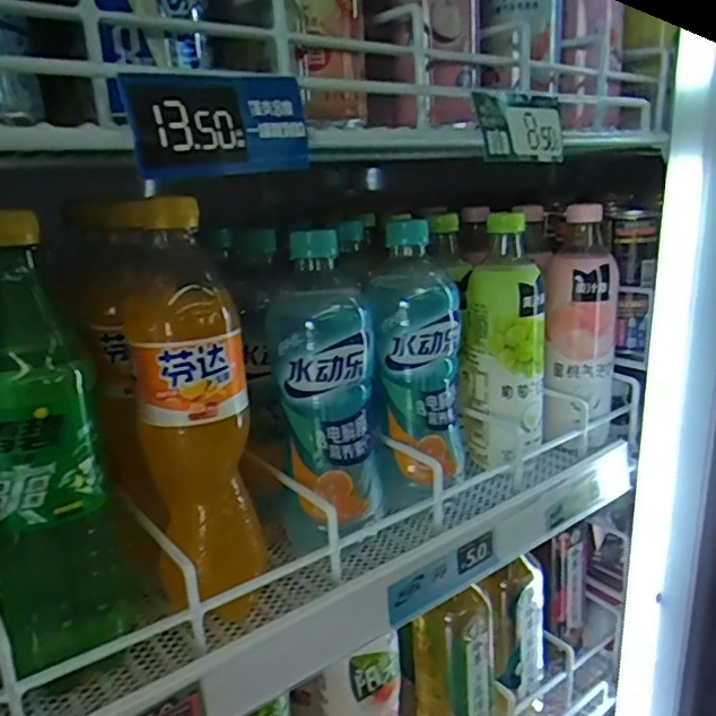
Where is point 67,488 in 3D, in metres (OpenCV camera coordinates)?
(-0.139, 0.062, 0.302)

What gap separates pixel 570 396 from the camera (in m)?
0.554

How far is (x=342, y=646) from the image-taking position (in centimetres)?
36.7

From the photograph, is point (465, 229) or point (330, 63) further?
point (465, 229)

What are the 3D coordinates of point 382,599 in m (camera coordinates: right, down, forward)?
(0.015, 0.147, 0.385)

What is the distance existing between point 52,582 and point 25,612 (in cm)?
2.0

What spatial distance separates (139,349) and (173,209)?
0.075 metres

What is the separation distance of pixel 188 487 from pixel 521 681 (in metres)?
0.392

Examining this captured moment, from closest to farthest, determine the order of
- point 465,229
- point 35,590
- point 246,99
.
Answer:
point 246,99, point 35,590, point 465,229

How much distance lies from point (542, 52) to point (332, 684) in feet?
1.571

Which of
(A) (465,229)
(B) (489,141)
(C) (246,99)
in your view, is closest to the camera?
(C) (246,99)

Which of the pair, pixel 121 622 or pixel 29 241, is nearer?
pixel 29 241

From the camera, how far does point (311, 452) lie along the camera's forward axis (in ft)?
1.361

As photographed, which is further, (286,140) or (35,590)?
(35,590)

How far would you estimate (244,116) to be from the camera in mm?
268

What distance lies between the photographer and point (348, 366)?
0.397 metres

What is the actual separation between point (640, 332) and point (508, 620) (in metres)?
0.299

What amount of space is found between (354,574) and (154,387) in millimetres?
193

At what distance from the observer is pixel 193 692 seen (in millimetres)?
310

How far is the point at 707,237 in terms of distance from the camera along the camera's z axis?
430 millimetres

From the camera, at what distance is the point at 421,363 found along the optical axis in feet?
1.470

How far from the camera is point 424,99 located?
34.7 cm

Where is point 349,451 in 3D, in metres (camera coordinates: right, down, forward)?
(-0.006, 0.061, 0.416)
